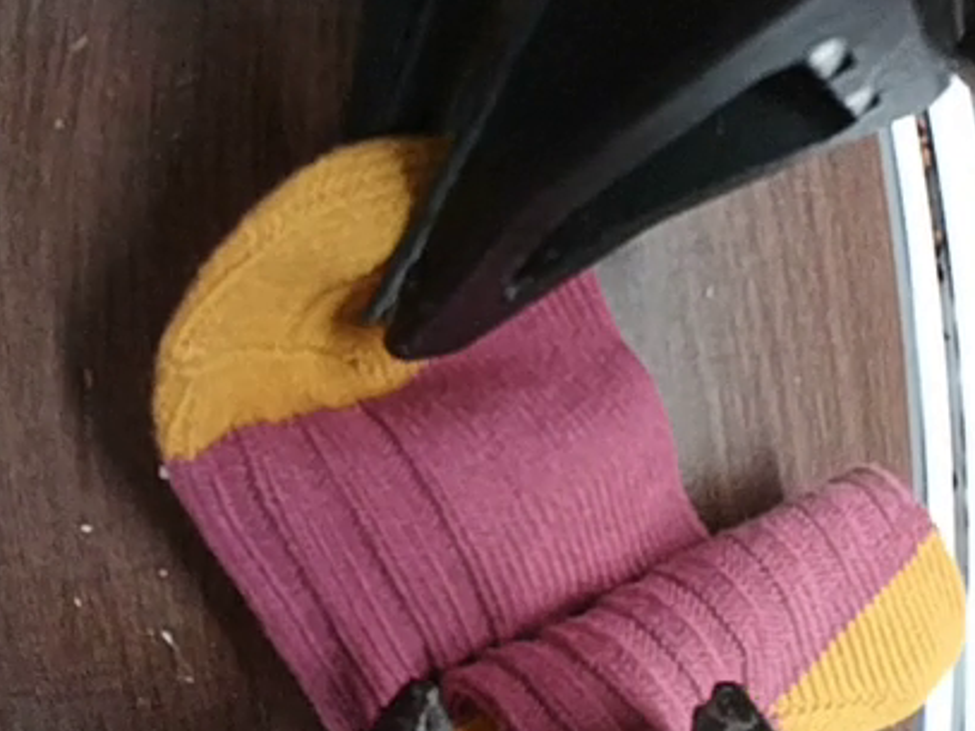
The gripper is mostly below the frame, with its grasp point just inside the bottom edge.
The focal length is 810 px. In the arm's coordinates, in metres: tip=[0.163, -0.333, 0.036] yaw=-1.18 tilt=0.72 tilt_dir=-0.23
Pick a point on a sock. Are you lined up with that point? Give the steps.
Sock: at (403, 516)
Going straight down, the gripper lands at: (561, 712)
Gap right in the picture ≈ -0.018 m
Gap up in the picture ≈ 0.026 m
Picture right, in the arm's axes = (cos(yaw), sin(yaw)) = (cos(-1.18), sin(-1.18)) = (0.381, -0.925)
Picture up, in the arm's axes = (-sin(yaw), cos(yaw)) = (0.925, 0.381)
Move = gap right × picture right + gap up × picture up = -0.018 × (0.381, -0.925) + 0.026 × (0.925, 0.381) = (0.017, 0.027) m
Target = tip + move = (0.163, -0.333) + (0.017, 0.027) = (0.180, -0.306) m
Length of the move = √(0.017² + 0.027²) = 0.032 m
Lined up (within 0.02 m)? 0.032 ≥ 0.02, so no
